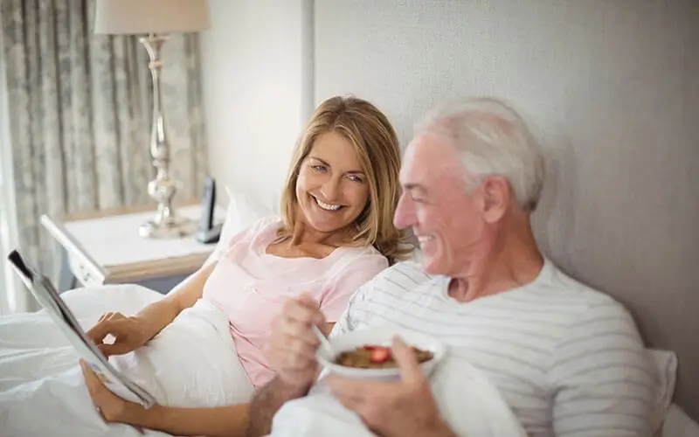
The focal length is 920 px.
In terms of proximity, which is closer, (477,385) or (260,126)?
(477,385)

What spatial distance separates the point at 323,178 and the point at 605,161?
1.72 feet

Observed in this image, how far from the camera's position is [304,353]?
45.3 inches

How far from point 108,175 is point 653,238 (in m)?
1.98

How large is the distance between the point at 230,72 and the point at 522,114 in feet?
4.84

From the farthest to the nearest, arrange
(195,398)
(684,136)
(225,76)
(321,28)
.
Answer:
(225,76) → (321,28) → (195,398) → (684,136)

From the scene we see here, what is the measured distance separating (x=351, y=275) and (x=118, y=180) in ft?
4.90

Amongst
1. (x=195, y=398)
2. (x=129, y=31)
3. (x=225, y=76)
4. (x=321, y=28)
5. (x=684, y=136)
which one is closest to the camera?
(x=684, y=136)

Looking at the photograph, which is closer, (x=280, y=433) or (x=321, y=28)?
(x=280, y=433)

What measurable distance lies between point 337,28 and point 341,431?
34.8 inches

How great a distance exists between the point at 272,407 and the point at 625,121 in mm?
598

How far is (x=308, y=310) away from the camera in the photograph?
1.15m

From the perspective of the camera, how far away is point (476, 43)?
130 centimetres

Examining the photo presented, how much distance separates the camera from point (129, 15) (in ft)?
7.10

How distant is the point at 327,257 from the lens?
4.94 ft

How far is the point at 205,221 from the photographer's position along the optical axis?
2.29 meters

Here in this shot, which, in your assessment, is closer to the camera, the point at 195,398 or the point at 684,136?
the point at 684,136

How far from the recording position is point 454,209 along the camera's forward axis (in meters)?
1.08

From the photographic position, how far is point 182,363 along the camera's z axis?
4.75 ft

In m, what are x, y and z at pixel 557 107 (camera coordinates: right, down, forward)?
(0.26, -0.14, 1.15)

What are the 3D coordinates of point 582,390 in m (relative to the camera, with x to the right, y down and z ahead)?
(0.25, 0.19, 0.99)

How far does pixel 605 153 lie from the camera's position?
1.08 metres

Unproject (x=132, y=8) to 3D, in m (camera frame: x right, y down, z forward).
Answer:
(-0.51, -0.49, 2.16)
